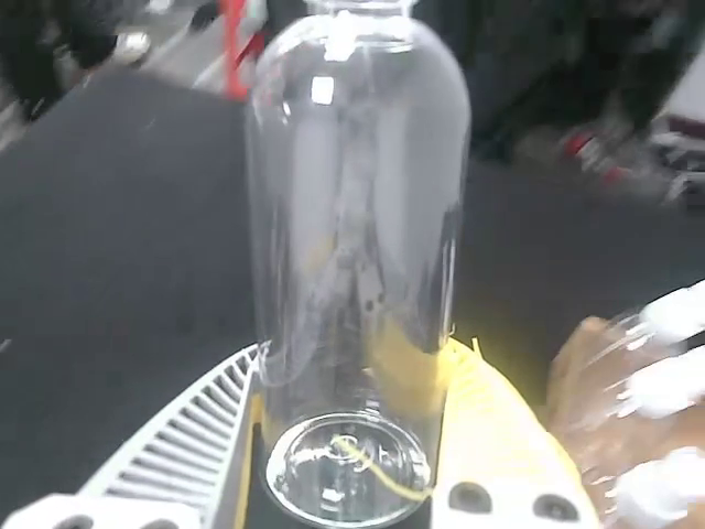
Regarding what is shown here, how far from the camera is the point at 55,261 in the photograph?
41.2cm

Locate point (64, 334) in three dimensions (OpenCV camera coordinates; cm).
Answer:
(-20.5, 5.6, 37.2)

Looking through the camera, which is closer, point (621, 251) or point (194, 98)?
point (621, 251)

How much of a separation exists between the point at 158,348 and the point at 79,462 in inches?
3.37

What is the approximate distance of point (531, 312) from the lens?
14.73 inches

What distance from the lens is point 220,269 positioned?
0.404m

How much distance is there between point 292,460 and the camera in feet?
0.360

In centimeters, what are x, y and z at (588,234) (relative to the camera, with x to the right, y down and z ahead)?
(20.8, -2.0, 41.8)

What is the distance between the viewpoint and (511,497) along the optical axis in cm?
7.5

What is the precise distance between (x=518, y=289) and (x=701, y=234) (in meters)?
0.176

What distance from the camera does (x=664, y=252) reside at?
0.409 m

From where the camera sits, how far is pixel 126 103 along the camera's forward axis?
0.534 metres

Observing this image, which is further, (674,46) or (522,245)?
(674,46)

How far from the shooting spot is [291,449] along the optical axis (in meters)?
0.110

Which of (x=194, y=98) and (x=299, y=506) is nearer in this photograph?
(x=299, y=506)

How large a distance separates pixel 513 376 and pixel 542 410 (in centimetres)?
2.8

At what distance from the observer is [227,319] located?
0.378 metres

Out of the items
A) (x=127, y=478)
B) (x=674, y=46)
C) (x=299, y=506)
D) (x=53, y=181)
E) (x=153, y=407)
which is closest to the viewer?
(x=127, y=478)

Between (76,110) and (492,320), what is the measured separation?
46.5 cm

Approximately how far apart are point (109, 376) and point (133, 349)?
0.077 ft

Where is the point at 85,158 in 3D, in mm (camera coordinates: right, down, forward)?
(-245, -97, 483)

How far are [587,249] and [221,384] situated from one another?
380 millimetres

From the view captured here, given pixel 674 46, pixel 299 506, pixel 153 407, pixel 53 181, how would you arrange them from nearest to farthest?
pixel 299 506
pixel 153 407
pixel 53 181
pixel 674 46
